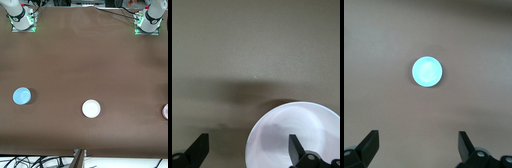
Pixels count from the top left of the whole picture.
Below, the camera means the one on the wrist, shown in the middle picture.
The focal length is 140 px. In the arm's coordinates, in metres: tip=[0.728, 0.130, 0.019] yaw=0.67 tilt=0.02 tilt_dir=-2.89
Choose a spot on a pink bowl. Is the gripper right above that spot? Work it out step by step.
Pink bowl: at (319, 129)
Going straight down, the gripper lands at: (250, 133)
Error right in the image ≈ 0.095 m
Error up in the image ≈ -0.003 m
Image right, in the arm's axes = (cos(yaw), sin(yaw)) = (cos(0.67), sin(0.67)) = (0.784, 0.621)
Image up, in the arm's axes = (-sin(yaw), cos(yaw)) = (-0.621, 0.784)
Move = error right × image right + error up × image up = 0.095 × (0.784, 0.621) + (-0.003) × (-0.621, 0.784) = (0.076, 0.057) m
Target = tip + move = (0.728, 0.130) + (0.076, 0.057) = (0.804, 0.187) m
Length of the move = √(0.076² + 0.057²) = 0.095 m
Lined up (within 0.02 m)? 0.095 ≥ 0.02, so no
